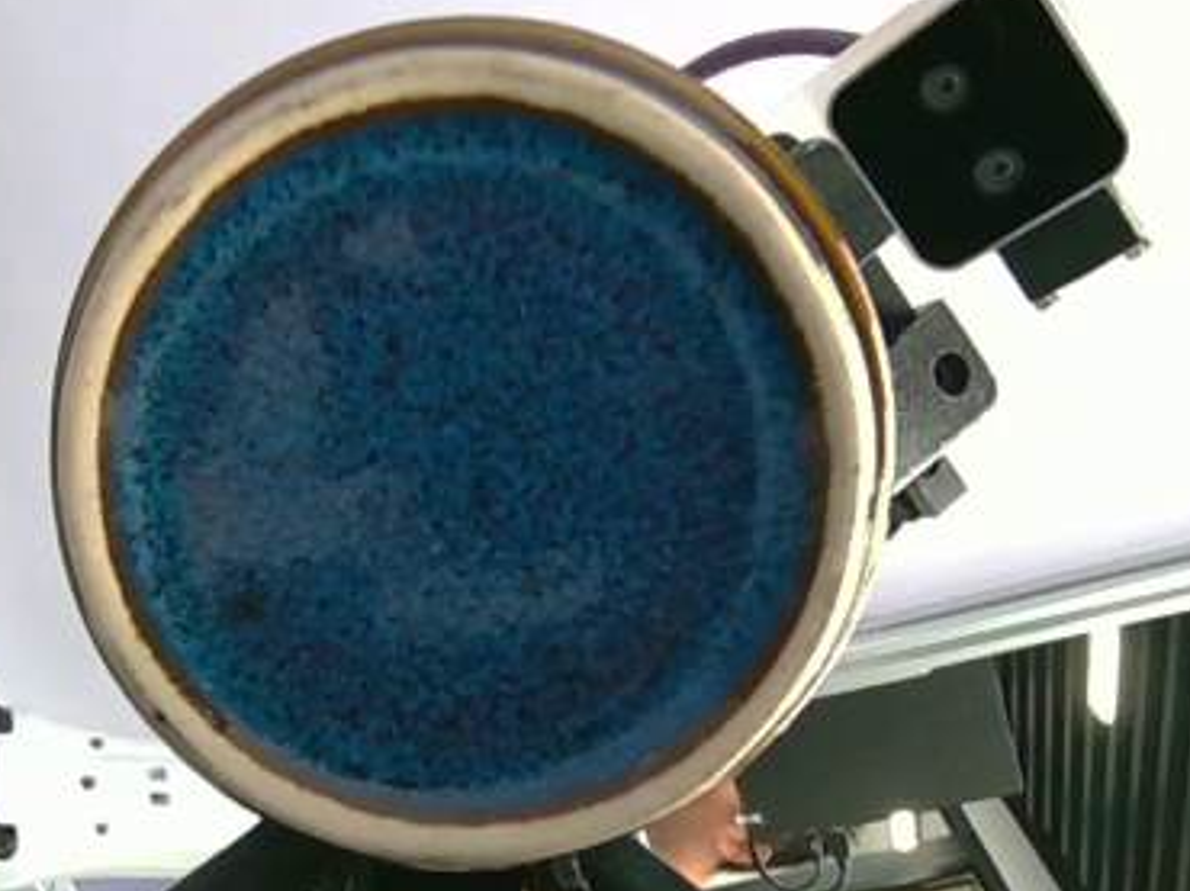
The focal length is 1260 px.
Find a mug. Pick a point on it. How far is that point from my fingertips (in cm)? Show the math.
Where the fingertips would meet: pixel (458, 767), depth ≈ 14.9 cm
Mug: pixel (474, 384), depth ≈ 8.4 cm
Ahead = object depth − fingertip depth = 8.4 − 14.9 = -6.5 cm
Right of the fingertips ≈ 0.2 cm
Down from the fingertips ≈ -3.4 cm
Straight-line distance = √(ahead² + right² + down²) = √((-6.5)² + 0.2² + (-3.4)²) = 7.3 cm
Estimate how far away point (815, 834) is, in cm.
101.5
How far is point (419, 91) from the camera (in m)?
0.077
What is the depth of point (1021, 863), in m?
4.928
